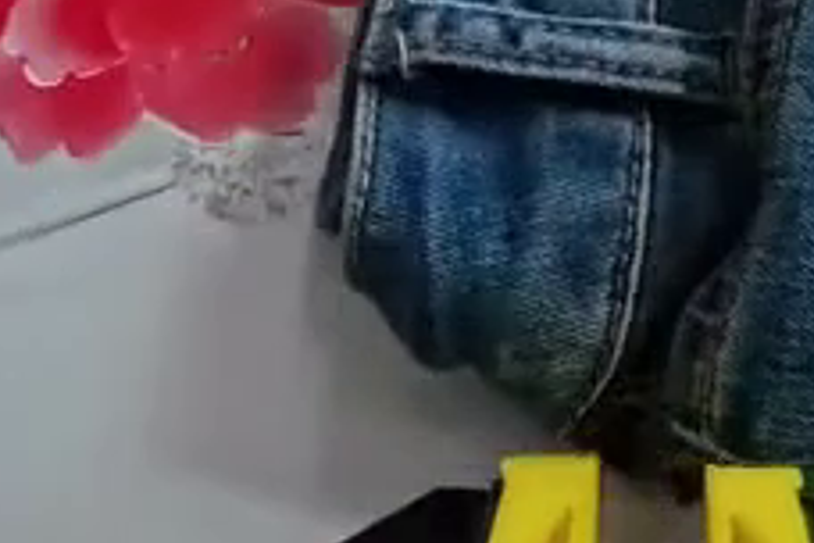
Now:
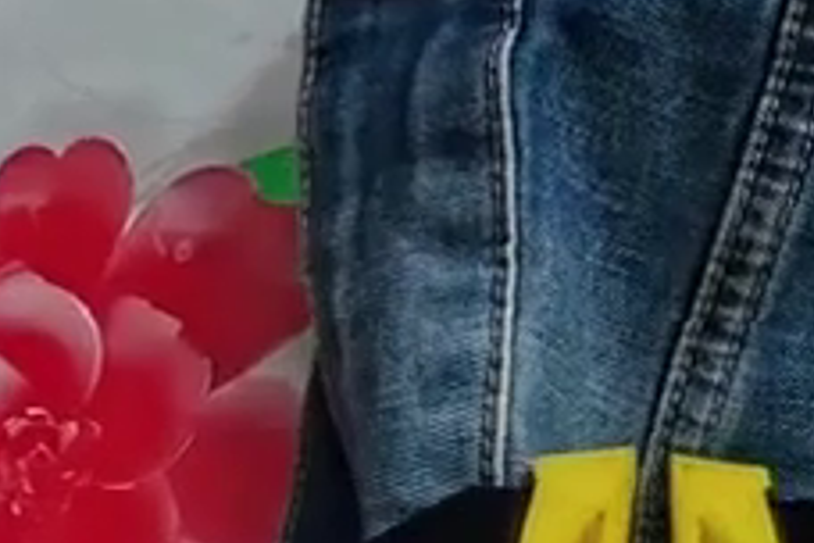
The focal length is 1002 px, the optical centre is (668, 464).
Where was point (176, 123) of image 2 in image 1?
out of view
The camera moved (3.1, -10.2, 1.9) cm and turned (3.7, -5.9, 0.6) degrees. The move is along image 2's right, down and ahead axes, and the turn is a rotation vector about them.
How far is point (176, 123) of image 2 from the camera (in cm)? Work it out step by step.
Same point in image 1: out of view, so can't triangulate
Depth ~ 20.3 cm
